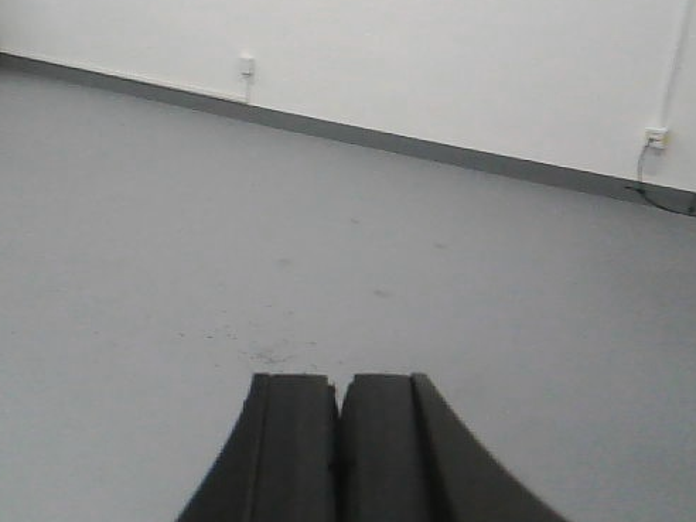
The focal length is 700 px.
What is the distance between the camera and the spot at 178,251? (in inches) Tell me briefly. The distance from the camera to the spot at 178,251 is 91.0 in.
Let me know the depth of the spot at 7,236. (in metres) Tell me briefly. The distance from the camera to the spot at 7,236 is 2.301 m.
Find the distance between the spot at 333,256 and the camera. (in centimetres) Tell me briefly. The z-distance from the camera to the spot at 333,256 is 235.7 cm.
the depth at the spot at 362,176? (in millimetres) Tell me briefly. Measured from the camera, the spot at 362,176 is 3149 mm away.
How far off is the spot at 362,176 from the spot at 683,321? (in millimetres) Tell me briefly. The distance separating the spot at 683,321 and the spot at 362,176 is roughly 1495 mm.
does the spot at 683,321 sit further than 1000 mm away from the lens yes
